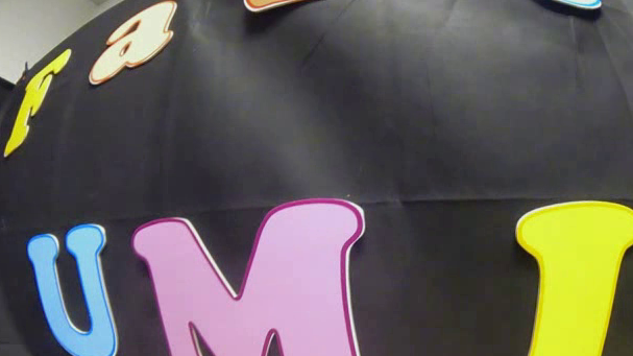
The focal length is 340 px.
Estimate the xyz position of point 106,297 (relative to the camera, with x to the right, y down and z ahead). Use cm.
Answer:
(-38.2, 20.2, 46.6)

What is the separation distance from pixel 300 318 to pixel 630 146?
47.7 cm

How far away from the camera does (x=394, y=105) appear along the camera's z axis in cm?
37.3

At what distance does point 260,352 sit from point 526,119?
0.462 meters

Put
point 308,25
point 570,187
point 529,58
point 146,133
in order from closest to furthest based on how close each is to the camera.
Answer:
point 570,187, point 529,58, point 308,25, point 146,133

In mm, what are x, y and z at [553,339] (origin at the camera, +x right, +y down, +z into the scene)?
(268, 199, 265)

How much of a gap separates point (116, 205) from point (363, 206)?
1.332ft

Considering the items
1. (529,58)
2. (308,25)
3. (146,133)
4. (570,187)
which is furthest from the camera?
(146,133)

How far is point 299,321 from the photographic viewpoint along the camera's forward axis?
36.2 cm

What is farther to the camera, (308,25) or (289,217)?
(308,25)

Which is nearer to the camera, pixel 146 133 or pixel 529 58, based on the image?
pixel 529 58

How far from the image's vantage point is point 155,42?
1.803 feet

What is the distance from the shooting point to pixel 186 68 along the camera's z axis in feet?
1.627

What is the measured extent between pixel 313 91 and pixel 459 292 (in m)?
0.321

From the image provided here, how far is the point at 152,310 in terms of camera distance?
435 mm

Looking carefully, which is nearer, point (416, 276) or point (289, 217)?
point (416, 276)

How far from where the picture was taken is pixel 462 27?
368 millimetres

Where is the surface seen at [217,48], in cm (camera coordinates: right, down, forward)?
(-16.6, -24.2, 48.6)

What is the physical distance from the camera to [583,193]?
0.282 metres

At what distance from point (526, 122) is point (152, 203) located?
0.507 metres

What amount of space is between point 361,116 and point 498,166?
168 mm

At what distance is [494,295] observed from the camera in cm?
29.9

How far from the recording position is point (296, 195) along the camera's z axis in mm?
388
